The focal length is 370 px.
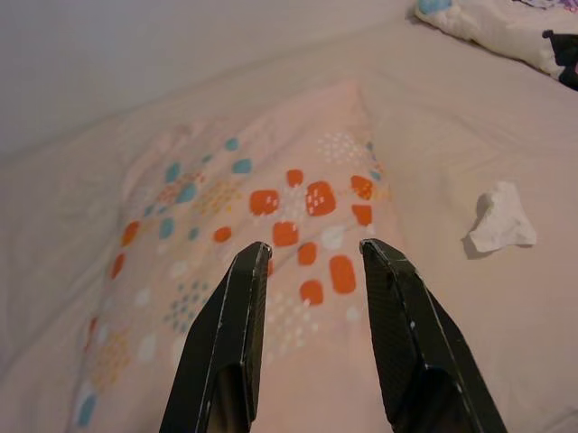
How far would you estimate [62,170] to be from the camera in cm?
75.9

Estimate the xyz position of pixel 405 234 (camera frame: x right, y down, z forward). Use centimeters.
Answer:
(15.2, 2.4, 49.9)

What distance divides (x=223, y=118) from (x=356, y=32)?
577 millimetres

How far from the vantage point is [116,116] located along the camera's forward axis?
0.822 m

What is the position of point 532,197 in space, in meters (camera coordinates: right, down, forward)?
(0.338, -0.028, 0.519)

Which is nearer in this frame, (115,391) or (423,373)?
(423,373)

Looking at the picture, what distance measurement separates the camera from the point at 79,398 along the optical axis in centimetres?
34.2

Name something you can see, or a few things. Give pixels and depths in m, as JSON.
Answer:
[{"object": "pillow", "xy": [272, 207], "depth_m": 0.386}]

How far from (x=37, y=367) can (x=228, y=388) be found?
56.2cm

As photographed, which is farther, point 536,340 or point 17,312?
point 17,312

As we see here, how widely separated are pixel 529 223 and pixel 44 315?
0.696 meters

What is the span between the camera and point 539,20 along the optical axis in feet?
2.605

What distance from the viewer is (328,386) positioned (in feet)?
0.934

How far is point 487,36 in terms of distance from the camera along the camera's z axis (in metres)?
0.843

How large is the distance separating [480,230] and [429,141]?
197mm

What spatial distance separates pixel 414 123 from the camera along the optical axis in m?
0.642

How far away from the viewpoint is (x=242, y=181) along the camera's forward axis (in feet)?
1.364
